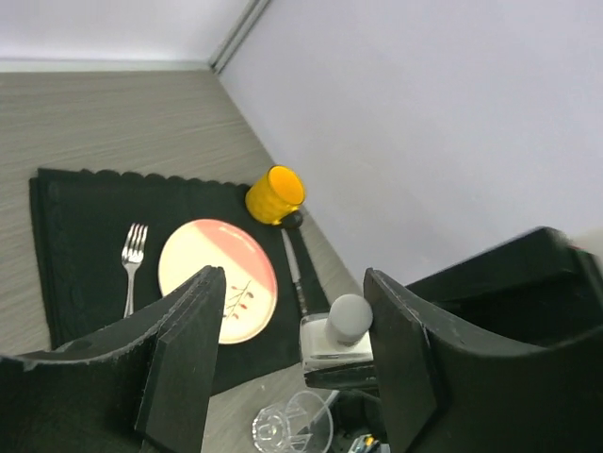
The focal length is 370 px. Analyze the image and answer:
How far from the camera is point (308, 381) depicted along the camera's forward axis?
0.180 metres

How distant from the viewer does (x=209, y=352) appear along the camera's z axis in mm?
120

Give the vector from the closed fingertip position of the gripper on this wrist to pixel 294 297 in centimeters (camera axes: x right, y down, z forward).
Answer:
(-1.1, 11.0, 53.8)

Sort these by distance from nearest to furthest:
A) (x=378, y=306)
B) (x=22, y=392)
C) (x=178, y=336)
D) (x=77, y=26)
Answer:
(x=22, y=392), (x=178, y=336), (x=378, y=306), (x=77, y=26)

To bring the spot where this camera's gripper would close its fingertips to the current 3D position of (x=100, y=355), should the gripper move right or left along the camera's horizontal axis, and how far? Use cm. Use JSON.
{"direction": "left", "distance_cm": 2.9}

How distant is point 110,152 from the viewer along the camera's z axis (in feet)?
1.934

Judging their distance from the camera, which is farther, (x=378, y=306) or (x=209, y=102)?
(x=209, y=102)

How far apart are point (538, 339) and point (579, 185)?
1.898ft

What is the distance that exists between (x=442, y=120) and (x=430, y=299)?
1.938 feet

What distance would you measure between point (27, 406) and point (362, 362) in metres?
0.146

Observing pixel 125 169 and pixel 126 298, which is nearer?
pixel 126 298

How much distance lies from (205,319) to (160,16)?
28.99 inches

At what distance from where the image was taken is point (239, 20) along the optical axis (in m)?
0.816

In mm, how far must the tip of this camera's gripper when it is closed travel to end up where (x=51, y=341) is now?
411

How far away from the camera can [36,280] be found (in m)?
0.441

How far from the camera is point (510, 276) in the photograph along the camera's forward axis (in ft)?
0.538

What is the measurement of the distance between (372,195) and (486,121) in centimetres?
26.3

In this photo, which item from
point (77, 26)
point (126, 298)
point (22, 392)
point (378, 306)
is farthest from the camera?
point (77, 26)

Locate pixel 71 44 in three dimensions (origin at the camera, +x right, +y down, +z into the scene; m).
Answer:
(-0.386, -0.306, 0.610)

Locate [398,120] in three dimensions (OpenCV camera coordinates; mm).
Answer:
(188, -212, 725)

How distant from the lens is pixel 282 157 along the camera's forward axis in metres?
0.880

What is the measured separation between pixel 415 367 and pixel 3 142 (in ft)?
1.998

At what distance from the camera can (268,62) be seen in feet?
2.738

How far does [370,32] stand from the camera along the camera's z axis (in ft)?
2.284

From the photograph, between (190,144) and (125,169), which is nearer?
(125,169)

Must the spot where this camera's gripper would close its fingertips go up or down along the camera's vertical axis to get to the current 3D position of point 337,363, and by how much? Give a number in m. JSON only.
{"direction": "down", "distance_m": 0.045}

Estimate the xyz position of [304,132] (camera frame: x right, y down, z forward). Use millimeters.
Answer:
(5, -218, 844)
